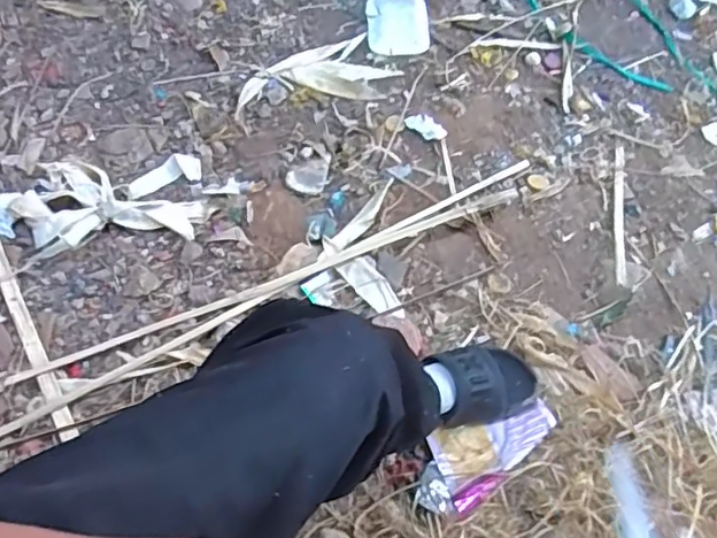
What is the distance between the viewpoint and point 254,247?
104.3cm

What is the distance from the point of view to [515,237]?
1.077 metres

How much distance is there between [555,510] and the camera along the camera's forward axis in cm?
83.7

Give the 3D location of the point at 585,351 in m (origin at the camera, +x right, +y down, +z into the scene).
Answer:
(0.336, 0.122, 0.961)

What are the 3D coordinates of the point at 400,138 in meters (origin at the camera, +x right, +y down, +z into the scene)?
(0.077, -0.239, 1.178)

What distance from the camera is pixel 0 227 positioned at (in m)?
1.047

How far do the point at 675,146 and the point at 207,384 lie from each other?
1.054 metres

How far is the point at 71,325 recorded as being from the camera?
3.191 ft

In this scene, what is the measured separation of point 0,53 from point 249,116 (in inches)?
21.20

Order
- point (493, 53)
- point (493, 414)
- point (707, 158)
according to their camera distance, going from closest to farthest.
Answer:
point (493, 414), point (707, 158), point (493, 53)

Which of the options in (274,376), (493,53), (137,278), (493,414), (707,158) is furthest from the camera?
(493,53)

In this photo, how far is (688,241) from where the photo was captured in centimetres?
108.4

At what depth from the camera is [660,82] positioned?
1262mm

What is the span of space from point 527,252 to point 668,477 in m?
0.390

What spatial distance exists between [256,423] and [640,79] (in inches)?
45.59

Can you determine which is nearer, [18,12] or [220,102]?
[220,102]

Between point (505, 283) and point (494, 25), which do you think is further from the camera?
point (494, 25)

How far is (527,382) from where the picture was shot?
91.1 centimetres

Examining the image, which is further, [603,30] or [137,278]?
[603,30]

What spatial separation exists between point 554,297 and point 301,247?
406mm

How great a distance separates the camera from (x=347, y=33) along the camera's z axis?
51.86 inches

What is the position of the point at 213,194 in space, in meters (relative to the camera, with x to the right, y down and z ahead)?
(-0.250, -0.127, 1.100)

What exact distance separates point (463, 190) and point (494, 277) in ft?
0.581
